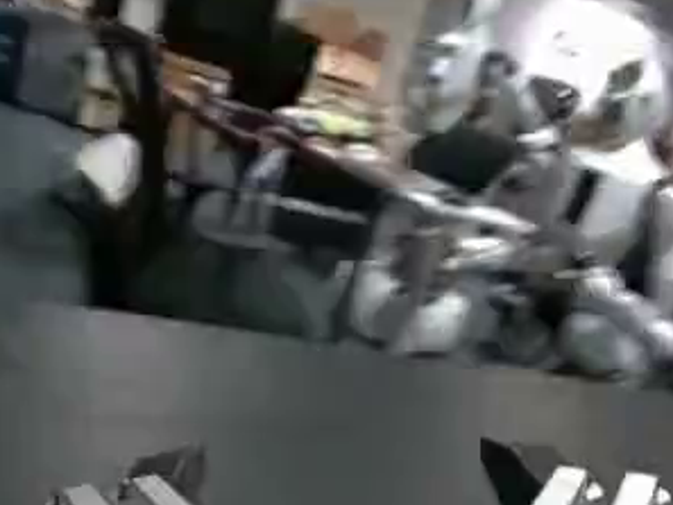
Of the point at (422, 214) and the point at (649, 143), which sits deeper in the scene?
the point at (649, 143)
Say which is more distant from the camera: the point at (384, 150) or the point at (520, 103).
the point at (520, 103)
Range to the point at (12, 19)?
6.13 m
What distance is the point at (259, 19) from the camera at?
2.35 m
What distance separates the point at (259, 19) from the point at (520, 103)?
1.05 m
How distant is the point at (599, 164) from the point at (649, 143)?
0.19 m
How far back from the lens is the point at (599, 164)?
1.97 m
